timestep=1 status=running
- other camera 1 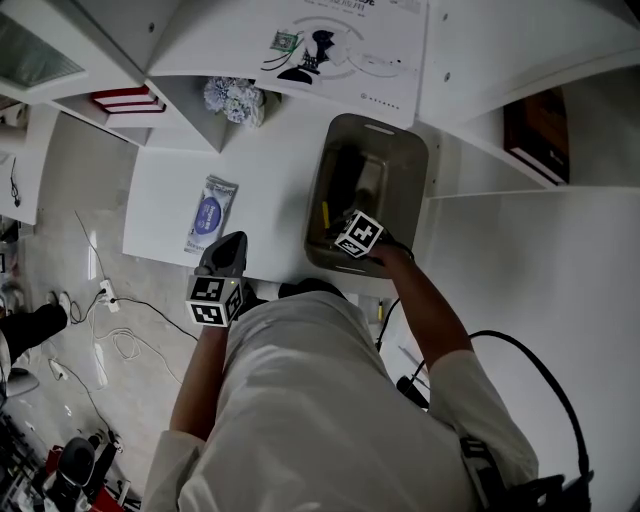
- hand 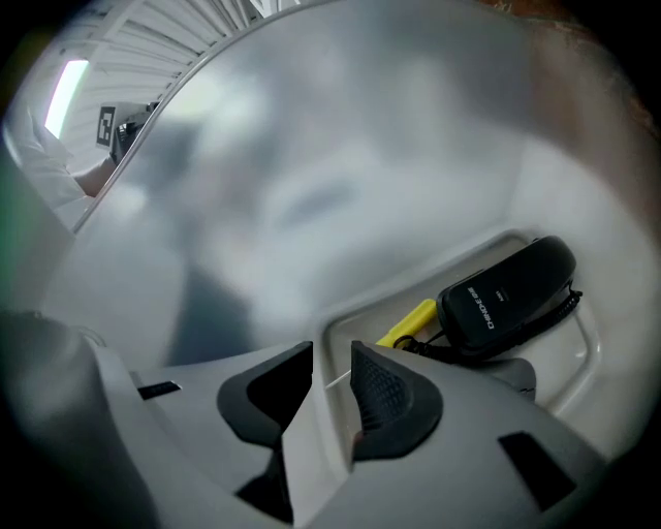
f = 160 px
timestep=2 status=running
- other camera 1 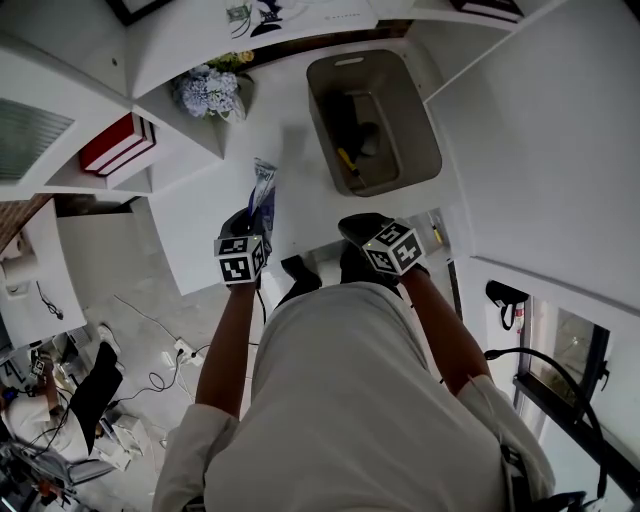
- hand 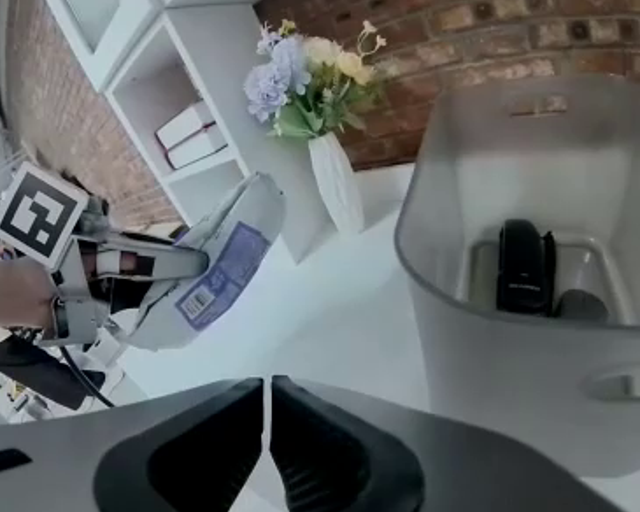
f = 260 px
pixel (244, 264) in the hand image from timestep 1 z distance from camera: 30.1 centimeters
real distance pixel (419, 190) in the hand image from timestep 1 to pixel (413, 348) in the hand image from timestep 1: 24.9 centimeters
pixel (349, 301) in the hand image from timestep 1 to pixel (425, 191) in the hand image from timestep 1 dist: 22.6 centimeters
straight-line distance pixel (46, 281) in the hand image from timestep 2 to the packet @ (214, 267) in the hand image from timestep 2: 16.0 centimeters
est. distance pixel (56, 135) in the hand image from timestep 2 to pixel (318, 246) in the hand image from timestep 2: 217.9 centimeters
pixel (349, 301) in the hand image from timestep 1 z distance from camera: 19.9 centimeters
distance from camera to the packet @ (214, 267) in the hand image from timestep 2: 25.4 centimeters
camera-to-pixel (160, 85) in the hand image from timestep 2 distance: 49.9 centimeters
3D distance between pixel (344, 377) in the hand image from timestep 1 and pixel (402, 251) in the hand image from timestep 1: 17.4 centimeters
